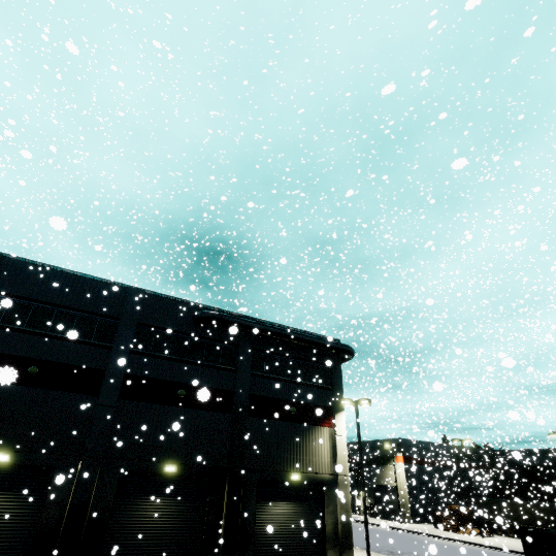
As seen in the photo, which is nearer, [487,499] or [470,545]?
[470,545]

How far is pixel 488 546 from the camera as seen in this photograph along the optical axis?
102ft

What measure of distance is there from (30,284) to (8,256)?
2.05m

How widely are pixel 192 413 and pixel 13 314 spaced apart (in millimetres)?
11465

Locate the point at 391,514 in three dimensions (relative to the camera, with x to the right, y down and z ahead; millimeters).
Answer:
(16663, 35344, 47962)

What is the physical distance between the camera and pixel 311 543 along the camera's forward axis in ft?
64.4

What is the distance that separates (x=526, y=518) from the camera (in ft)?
130

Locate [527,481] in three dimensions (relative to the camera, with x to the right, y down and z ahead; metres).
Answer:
(33.11, 27.44, 44.54)

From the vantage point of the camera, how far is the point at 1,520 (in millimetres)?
13515

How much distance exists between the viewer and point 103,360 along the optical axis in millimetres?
18327

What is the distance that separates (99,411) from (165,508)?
6.34 m

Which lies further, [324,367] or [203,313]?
[324,367]

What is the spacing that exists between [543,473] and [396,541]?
83.8 ft

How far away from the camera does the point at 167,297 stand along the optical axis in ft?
72.5

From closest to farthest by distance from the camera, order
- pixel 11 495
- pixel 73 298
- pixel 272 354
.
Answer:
pixel 11 495
pixel 73 298
pixel 272 354

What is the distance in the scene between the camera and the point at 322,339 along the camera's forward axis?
1000 inches

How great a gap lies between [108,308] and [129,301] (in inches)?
50.3

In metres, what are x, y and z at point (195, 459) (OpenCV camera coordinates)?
(-4.84, 10.66, 18.30)

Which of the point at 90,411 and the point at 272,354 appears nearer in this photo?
the point at 90,411

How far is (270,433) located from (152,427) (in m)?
7.67

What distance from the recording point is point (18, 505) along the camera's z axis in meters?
14.0

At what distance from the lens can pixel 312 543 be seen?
19662 mm

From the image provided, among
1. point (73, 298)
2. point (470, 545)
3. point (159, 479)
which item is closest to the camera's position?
point (159, 479)
